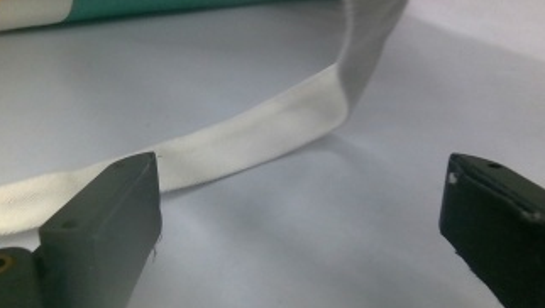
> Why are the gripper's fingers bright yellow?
They aren't bright yellow; the gripper's fingers are dark grey or black.
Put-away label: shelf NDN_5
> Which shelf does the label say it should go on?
Shelf NDN_5
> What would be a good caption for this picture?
A robot gripper reaches toward a pale strap that bends upward over a light surface.
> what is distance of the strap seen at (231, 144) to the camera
Approximately 15.4 cm.
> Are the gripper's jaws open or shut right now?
The gripper is open, with a wide gap between its two dark fingers.
